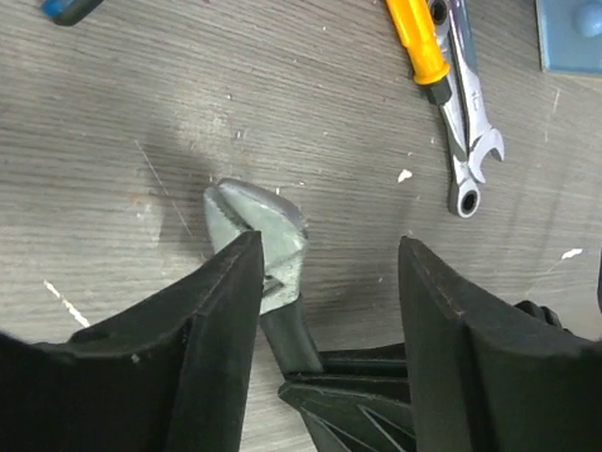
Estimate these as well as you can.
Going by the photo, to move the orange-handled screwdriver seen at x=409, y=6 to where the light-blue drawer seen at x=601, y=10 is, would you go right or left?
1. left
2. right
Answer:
2
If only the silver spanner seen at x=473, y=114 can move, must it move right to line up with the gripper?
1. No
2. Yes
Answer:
1
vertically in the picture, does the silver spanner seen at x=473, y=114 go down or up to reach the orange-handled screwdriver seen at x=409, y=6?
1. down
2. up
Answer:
2
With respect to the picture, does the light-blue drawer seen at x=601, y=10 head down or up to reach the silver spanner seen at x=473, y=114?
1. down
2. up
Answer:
1
